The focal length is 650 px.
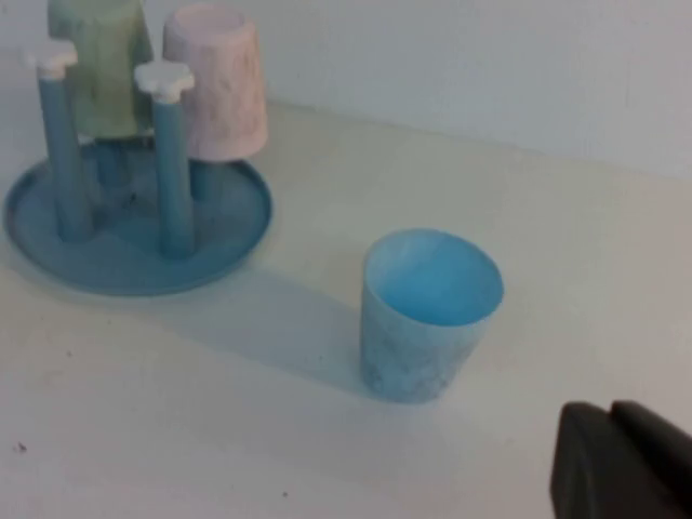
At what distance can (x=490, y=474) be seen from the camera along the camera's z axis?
37.4 centimetres

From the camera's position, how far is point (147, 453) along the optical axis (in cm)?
35.8

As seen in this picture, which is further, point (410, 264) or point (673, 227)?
point (673, 227)

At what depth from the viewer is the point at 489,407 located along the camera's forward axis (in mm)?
406

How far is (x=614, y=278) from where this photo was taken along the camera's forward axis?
1.660ft

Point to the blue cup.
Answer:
(426,314)

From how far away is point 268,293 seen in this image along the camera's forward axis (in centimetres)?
45.4

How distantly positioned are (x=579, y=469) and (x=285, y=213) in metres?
0.433

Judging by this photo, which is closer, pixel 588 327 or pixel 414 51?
pixel 588 327

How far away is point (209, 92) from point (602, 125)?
0.364 metres

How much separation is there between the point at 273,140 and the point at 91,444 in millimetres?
325

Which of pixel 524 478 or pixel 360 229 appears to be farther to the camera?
pixel 360 229

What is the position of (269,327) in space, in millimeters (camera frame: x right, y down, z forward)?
(-49, 35, 432)

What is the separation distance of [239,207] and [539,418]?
270 millimetres

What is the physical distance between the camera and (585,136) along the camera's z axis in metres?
0.606

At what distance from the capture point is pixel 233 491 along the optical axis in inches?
13.73

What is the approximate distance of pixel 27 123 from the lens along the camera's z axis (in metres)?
0.567

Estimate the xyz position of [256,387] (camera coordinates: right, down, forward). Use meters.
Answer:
(-0.053, 0.069, 0.397)
